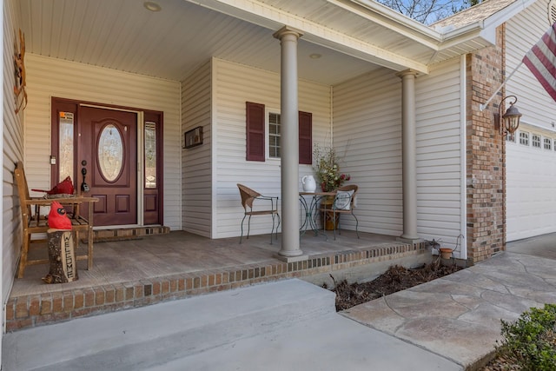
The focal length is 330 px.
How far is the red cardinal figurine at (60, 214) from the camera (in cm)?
252.3
